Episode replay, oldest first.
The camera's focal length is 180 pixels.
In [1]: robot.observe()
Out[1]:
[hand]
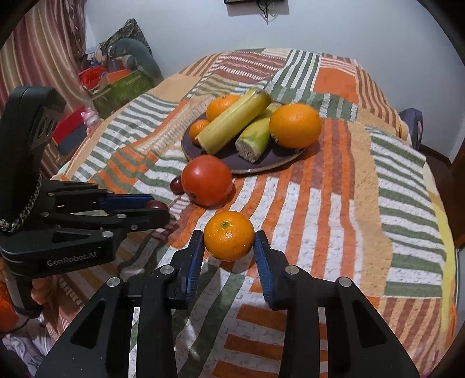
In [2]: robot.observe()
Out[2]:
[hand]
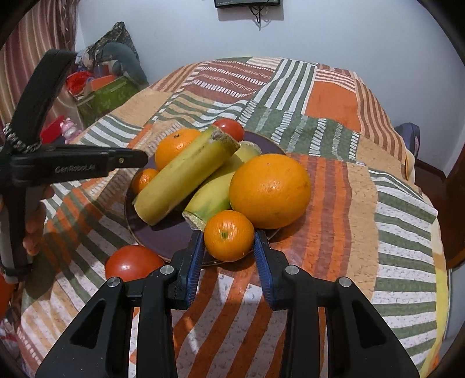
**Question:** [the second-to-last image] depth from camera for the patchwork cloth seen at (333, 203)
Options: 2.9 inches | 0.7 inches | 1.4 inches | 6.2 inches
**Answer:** 6.2 inches

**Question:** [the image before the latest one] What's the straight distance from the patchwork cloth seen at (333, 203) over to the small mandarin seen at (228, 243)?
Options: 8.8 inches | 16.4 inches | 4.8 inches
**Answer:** 4.8 inches

